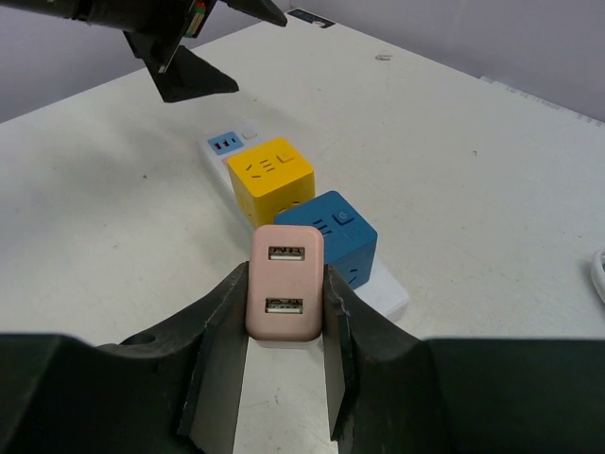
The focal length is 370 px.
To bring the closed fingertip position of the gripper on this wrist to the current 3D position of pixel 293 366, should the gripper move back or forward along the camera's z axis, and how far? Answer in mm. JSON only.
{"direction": "forward", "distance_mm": 149}

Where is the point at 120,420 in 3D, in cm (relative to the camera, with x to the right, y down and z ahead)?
(-2.2, 2.2, 4.4)

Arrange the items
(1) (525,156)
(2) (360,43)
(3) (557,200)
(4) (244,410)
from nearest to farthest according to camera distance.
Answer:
(4) (244,410) < (3) (557,200) < (1) (525,156) < (2) (360,43)

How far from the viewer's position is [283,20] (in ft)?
1.069

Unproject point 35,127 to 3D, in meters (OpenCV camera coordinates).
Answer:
(-0.380, -0.150, 0.520)

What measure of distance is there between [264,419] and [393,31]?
2.222ft

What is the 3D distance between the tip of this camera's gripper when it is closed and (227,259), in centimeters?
22.8

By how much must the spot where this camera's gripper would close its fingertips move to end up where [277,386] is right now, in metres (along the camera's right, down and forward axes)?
(-0.014, 0.103, 0.139)

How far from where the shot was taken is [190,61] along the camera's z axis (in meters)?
0.358

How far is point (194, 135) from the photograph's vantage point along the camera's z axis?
0.498 m

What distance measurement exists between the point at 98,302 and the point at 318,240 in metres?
0.292

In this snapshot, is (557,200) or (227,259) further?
(557,200)

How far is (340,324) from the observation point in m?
0.086

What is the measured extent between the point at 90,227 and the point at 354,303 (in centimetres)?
38.4

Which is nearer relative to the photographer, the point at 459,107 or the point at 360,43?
the point at 459,107

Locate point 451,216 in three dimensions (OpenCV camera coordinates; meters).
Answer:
(0.160, -0.018, 0.398)

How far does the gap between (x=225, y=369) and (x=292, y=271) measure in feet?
0.148

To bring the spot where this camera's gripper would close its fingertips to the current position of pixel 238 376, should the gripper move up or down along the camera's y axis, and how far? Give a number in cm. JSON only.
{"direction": "down", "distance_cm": 2.3}

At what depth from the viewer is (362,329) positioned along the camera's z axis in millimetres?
84

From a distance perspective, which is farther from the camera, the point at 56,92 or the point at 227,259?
the point at 56,92

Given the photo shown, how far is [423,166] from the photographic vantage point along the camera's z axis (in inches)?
17.69

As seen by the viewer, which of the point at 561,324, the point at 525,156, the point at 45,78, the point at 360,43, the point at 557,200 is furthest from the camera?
the point at 360,43

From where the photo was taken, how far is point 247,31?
0.708 metres

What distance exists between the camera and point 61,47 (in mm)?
572

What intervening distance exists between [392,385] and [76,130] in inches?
23.52

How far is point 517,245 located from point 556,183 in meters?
0.118

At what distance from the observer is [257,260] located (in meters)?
0.125
